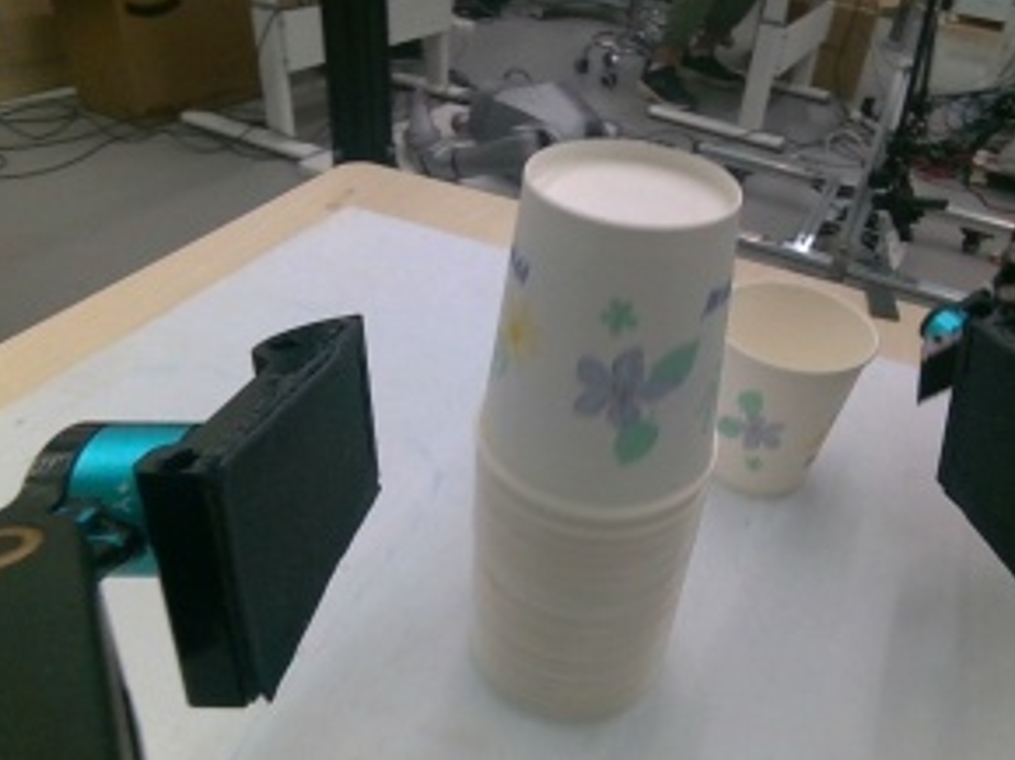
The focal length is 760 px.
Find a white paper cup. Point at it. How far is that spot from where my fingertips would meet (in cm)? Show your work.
Where the fingertips would meet: at (656, 403), depth ~ 11.4 cm
White paper cup: at (806, 341), depth ~ 34.5 cm
Ahead = object depth - fingertip depth = 34.5 - 11.4 = 23.1 cm
Right of the fingertips ~ 8.8 cm
Down from the fingertips ~ -1.3 cm
Straight-line distance = sqrt(ahead**2 + right**2 + down**2) = sqrt(23.1**2 + 8.8**2 + (-1.3)**2) = 24.8 cm
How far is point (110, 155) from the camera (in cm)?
200.0
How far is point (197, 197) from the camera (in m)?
1.864
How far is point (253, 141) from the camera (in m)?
2.118
